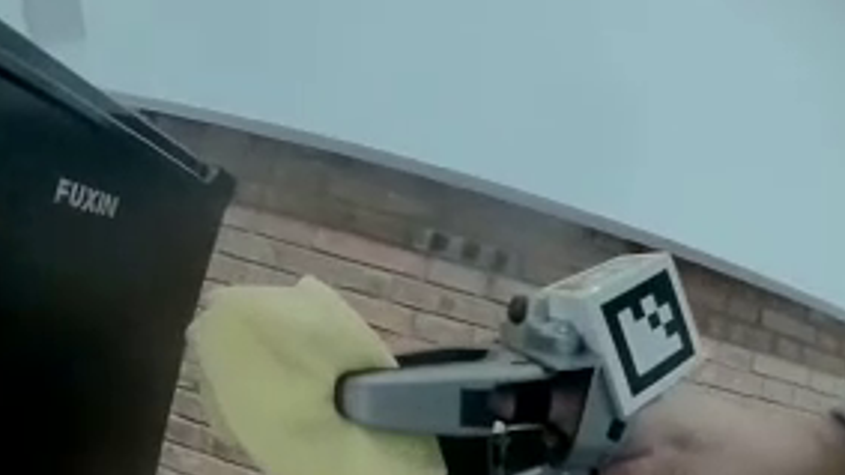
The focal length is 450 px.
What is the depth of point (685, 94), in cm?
79.4
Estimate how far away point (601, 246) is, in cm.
93.0
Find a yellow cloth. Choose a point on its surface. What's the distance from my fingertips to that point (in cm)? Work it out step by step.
Where the fingertips would meet: at (422, 473), depth ≈ 11.0 cm
Yellow cloth: at (276, 351), depth ≈ 21.0 cm
Ahead = object depth - fingertip depth = 21.0 - 11.0 = 10.0 cm
Right of the fingertips ≈ -6.3 cm
Down from the fingertips ≈ -1.3 cm
Distance = √(ahead² + right² + down²) = √(10.0² + (-6.3)² + (-1.3)²) = 11.9 cm
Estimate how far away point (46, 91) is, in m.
0.178
